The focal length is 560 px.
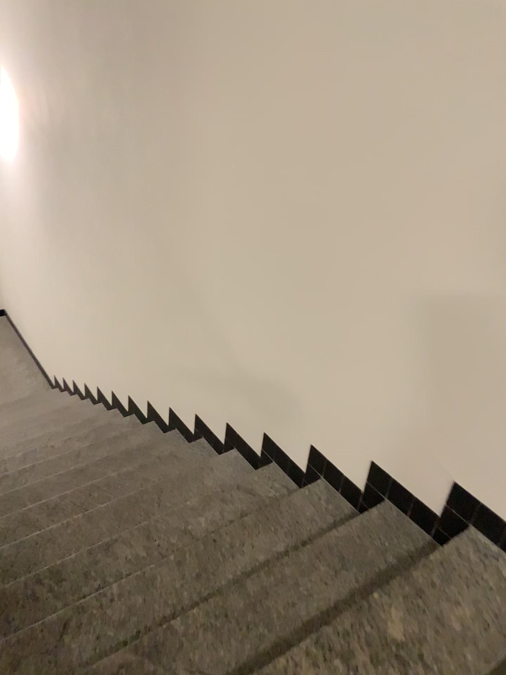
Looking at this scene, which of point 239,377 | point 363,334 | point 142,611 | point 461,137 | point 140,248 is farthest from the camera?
point 140,248

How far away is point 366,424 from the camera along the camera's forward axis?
2.02 metres

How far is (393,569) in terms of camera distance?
1.61m

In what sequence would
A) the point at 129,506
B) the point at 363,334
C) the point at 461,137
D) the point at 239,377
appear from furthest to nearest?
the point at 239,377 → the point at 129,506 → the point at 363,334 → the point at 461,137

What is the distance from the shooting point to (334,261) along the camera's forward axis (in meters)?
1.97

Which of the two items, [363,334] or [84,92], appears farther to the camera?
[84,92]

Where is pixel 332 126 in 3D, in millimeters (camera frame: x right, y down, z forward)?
(262, -666, 1830)

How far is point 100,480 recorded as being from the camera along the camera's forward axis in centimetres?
281

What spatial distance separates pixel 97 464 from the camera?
3.05 m

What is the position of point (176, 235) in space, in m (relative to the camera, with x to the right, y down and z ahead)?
(-0.39, -0.49, 2.86)

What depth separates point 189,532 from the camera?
2104mm

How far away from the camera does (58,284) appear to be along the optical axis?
4.72 m

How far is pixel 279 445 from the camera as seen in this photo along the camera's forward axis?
2.52m

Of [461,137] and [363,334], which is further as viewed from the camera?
[363,334]

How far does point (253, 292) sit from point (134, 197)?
3.77 ft

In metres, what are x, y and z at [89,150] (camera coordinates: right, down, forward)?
(-1.03, -1.14, 3.53)

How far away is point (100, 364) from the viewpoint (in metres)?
4.28

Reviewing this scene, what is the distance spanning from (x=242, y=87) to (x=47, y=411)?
11.0ft

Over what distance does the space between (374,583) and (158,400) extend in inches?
87.1

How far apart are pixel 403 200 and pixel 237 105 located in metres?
0.90

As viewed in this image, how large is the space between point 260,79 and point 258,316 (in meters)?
0.95

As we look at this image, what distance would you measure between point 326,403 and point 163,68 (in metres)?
1.71
